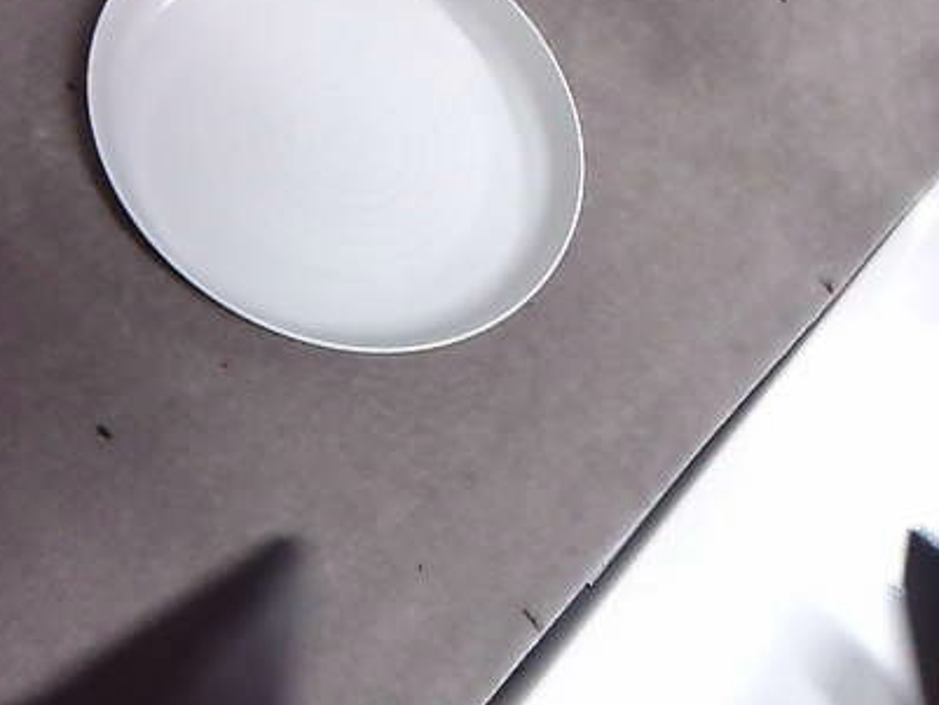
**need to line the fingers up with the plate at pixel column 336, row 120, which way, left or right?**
Should be left.

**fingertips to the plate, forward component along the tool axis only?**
Around 30.7 centimetres forward.

